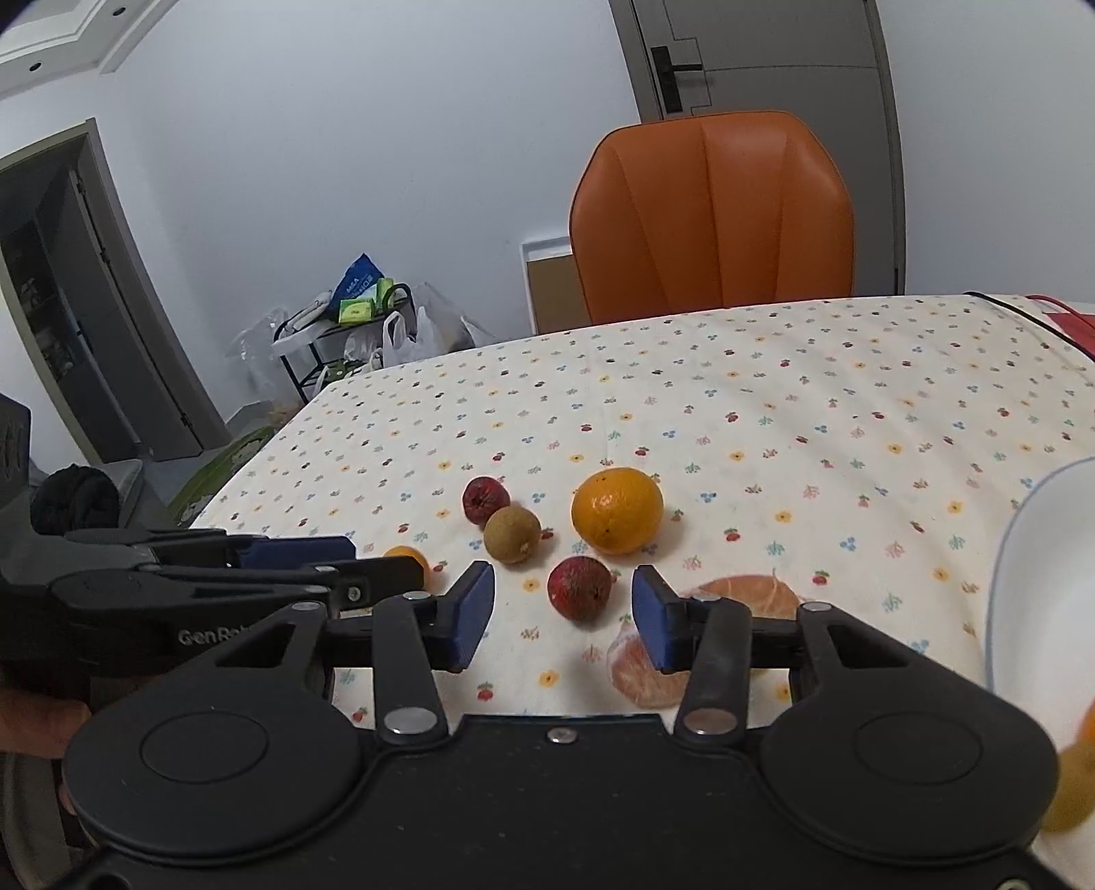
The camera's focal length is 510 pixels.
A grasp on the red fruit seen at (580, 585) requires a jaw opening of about 25 millimetres.
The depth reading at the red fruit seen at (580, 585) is 195 millimetres.
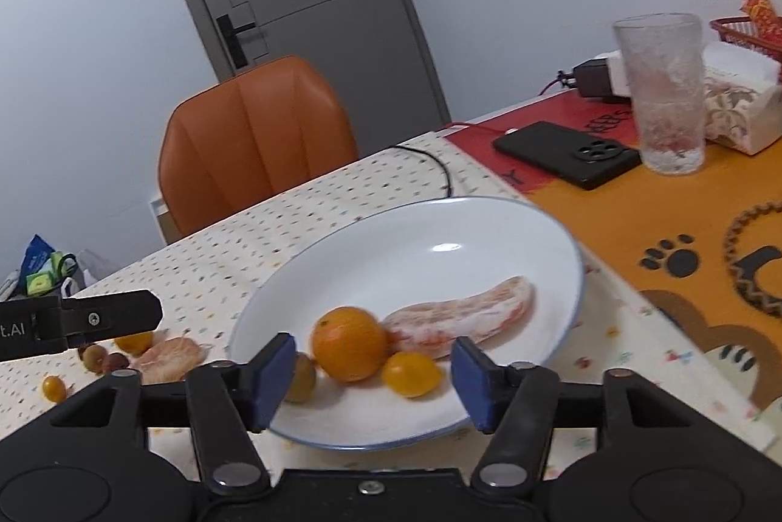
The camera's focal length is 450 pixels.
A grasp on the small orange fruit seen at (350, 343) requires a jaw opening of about 41 millimetres.
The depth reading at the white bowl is 317 millimetres.
